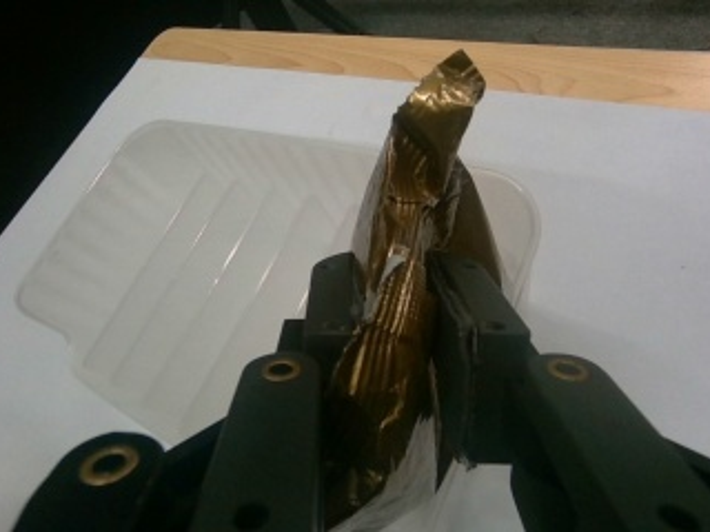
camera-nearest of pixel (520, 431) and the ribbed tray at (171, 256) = pixel (520, 431)
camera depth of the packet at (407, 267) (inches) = 3
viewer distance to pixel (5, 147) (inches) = 21
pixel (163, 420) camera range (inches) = 9
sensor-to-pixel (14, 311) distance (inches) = 15
